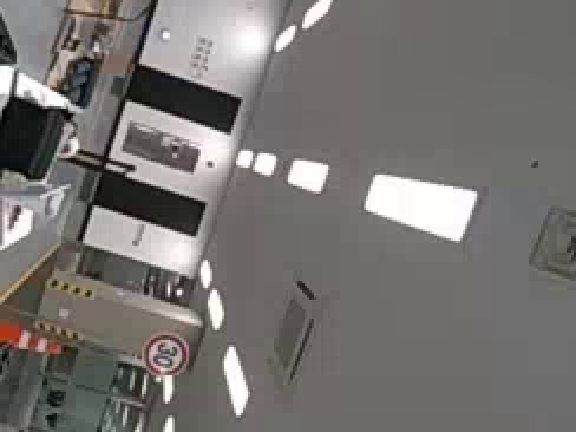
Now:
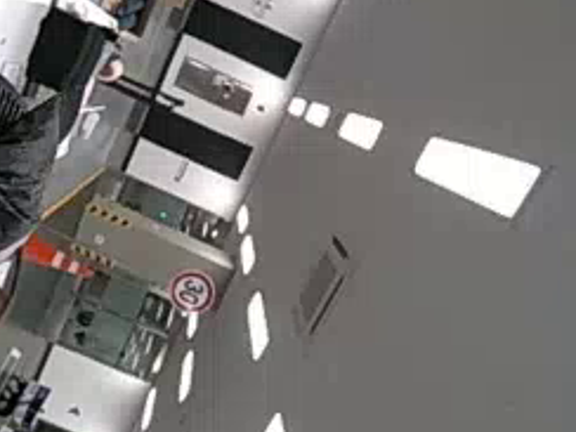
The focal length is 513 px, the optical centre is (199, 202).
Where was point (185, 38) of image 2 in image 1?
[128, 105]
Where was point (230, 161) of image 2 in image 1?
[186, 219]
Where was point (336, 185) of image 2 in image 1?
[293, 230]
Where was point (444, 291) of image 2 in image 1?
[411, 319]
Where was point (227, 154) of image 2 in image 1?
[183, 212]
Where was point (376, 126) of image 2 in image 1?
[323, 169]
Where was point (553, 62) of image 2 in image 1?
[470, 96]
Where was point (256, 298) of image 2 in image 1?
[230, 352]
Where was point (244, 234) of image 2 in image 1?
[209, 289]
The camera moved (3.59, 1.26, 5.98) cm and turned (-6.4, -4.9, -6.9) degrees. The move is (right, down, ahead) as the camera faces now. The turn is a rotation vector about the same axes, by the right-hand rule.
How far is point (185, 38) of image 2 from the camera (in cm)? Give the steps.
Match in image 1: (128, 105)
Lens distortion: small
With the camera's turn undone = (128, 105) rotated by (6.4, 4.9, 6.9) degrees = (187, 40)
Shift in x = 187 − 185 = 2 px, too small to triangulate
Depth ≈ 915.4 cm
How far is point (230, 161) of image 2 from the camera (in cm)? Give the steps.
Match in image 1: (186, 219)
Lens distortion: small
With the camera's turn undone = (186, 219) rotated by (6.4, 4.9, 6.9) degrees = (231, 163)
Shift in y = 163 − 161 = 2 px, too small to triangulate
Depth ≈ 965.3 cm
